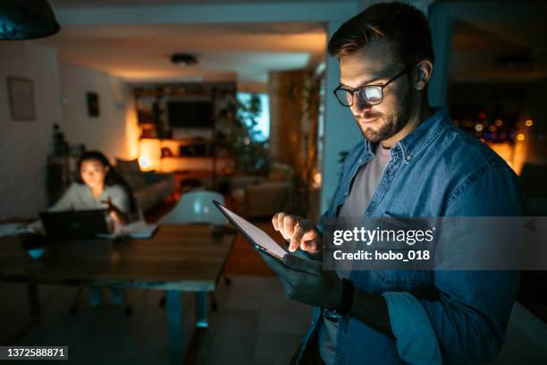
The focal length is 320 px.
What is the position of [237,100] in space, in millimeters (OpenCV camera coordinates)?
(-762, -1722, 6801)

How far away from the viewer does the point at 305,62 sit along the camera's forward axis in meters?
5.89

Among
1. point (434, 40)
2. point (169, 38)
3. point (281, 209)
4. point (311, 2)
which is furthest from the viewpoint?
point (281, 209)

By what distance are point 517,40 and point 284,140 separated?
4521 millimetres

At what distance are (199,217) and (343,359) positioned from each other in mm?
2161

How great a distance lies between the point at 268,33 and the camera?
3.45 m

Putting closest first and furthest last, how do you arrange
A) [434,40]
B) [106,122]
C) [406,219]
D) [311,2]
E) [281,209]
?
[406,219], [434,40], [311,2], [281,209], [106,122]

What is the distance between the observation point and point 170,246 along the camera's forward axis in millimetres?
1946

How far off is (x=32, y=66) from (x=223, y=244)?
3839 millimetres

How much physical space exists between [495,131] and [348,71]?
4.60m

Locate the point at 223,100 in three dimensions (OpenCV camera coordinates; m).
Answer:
(-1.20, -1.98, 7.80)

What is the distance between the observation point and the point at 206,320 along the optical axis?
2283 mm

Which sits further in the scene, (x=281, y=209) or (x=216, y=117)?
(x=216, y=117)

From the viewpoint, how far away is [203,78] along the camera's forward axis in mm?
7691

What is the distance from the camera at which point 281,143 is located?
23.2 ft

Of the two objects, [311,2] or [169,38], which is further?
[169,38]

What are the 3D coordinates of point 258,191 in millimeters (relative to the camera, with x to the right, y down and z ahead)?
(-225, 143, 4934)

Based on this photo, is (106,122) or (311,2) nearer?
(311,2)

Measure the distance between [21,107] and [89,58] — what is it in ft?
6.54

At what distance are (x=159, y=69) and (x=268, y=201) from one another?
148 inches

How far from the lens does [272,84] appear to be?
686cm

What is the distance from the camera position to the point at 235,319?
7.86 ft

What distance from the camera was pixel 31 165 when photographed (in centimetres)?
398
